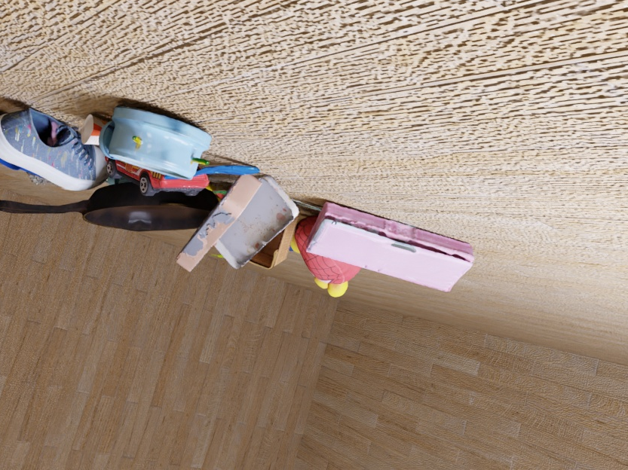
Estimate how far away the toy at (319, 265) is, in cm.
117.8
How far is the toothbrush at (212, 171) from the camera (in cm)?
90.0
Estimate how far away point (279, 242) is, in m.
1.082
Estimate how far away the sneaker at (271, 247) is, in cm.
147.9
